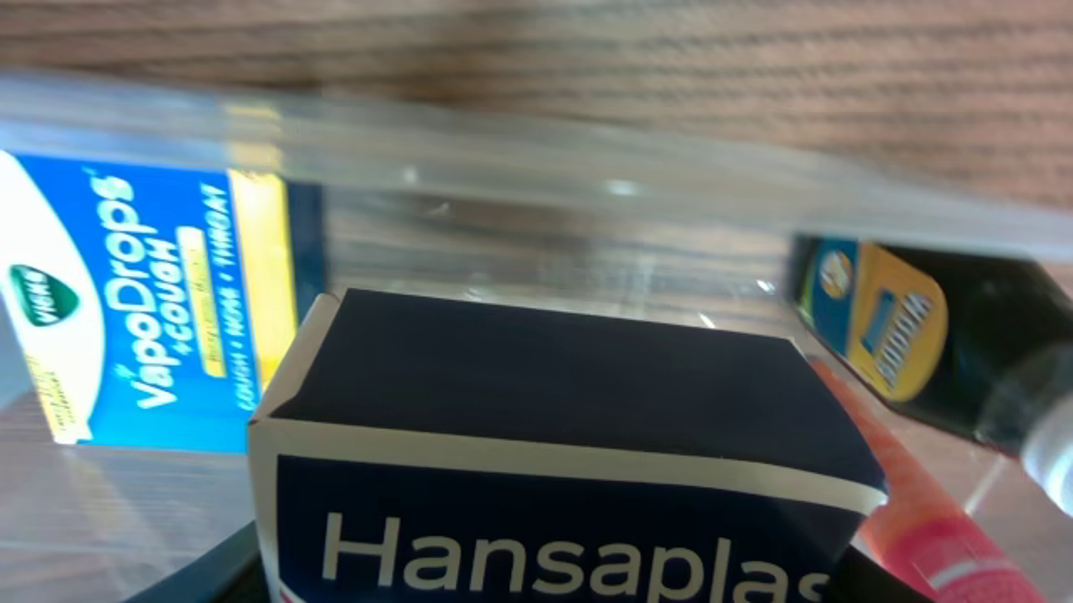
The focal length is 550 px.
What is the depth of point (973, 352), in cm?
12.3
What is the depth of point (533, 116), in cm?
16.6
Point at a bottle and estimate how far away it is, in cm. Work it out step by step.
Location: (944, 324)
Endpoints: (912, 415), (1006, 258)
Size in pixels = √((1006 − 912)² + (415 − 258)²) = 183 px
Actual size ≈ 4.4 cm
Depth = focal length × actual size ÷ size in pixels = 550 × 4.4 ÷ 183 = 13.2 cm
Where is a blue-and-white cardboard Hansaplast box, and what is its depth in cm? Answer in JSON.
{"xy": [512, 453], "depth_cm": 5.3}
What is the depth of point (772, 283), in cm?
19.7
